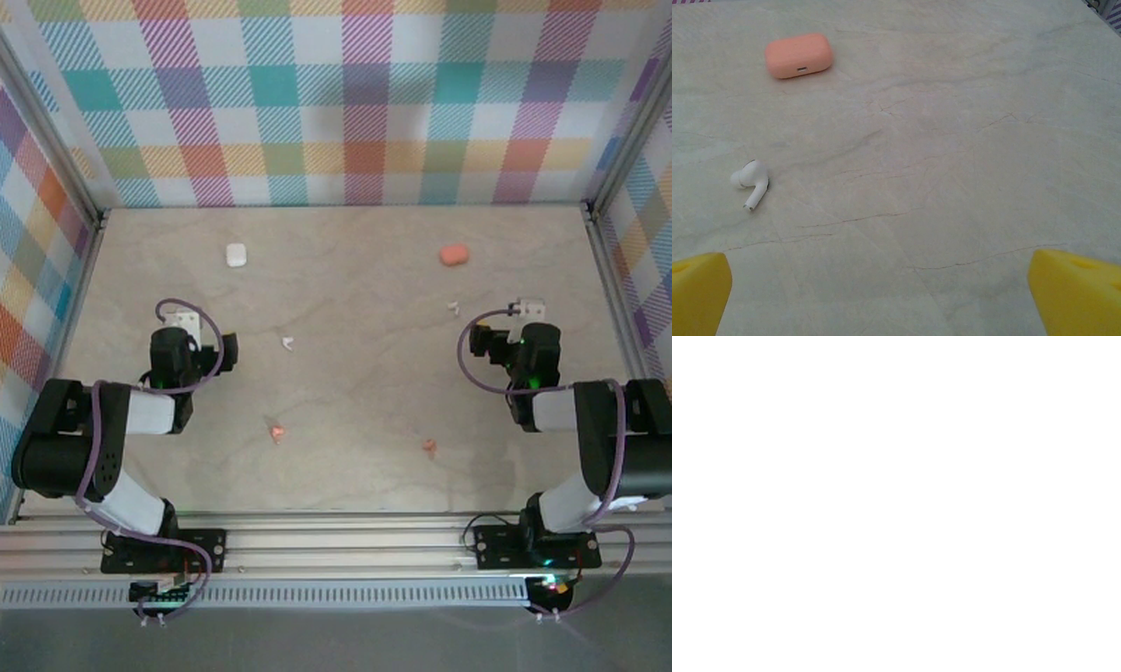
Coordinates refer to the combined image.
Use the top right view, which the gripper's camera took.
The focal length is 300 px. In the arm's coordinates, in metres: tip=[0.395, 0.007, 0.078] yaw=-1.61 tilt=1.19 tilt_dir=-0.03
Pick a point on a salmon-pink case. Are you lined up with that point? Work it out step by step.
Salmon-pink case: pixel (799, 55)
Spot straight below the gripper: (882, 320)
Gap right in the image: about -0.068 m
Gap up in the image: about 0.201 m
Image right, in the arm's axes = (cos(yaw), sin(yaw)) = (cos(-1.61), sin(-1.61)) = (-0.039, -0.999)
Image up, in the arm's axes = (-sin(yaw), cos(yaw)) = (0.999, -0.039)
Move = gap right * image right + gap up * image up = -0.068 * (-0.039, -0.999) + 0.201 * (0.999, -0.039) = (0.203, 0.060) m
Goal = tip + move = (0.395, 0.007) + (0.203, 0.060) = (0.598, 0.067) m
Distance to move = sqrt(0.203^2 + 0.060^2) = 0.212 m
Lined up (within 0.02 m)? 0.212 >= 0.02, so no
